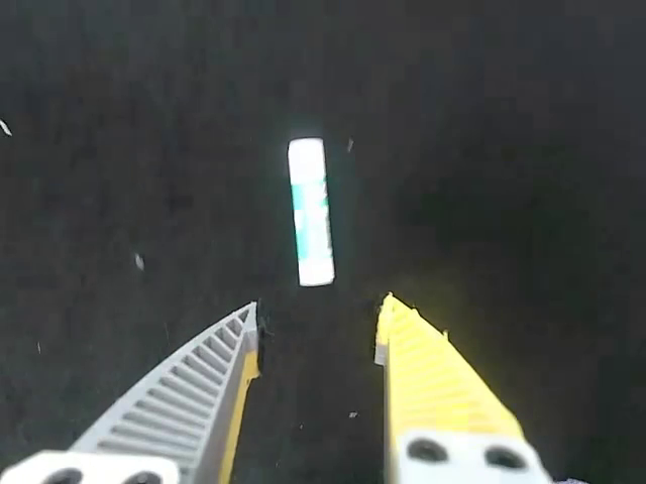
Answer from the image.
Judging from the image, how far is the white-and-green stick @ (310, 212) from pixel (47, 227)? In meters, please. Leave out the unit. 0.146
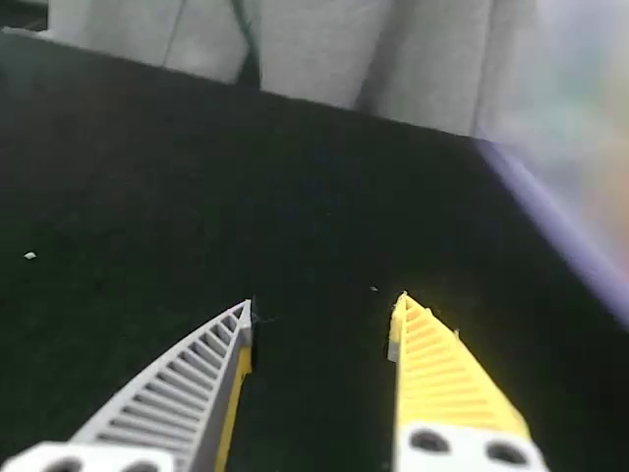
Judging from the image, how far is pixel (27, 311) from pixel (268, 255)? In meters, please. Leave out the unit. 0.134
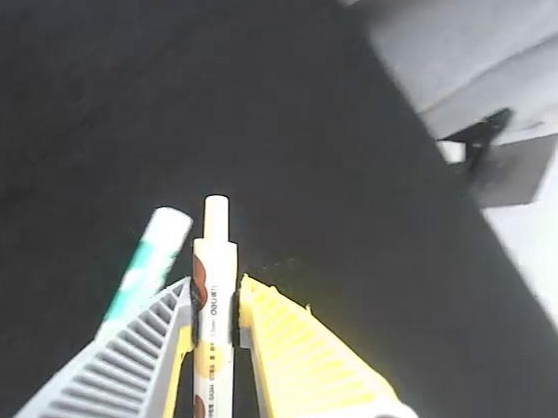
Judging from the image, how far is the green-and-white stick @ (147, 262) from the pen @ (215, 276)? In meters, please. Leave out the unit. 0.135
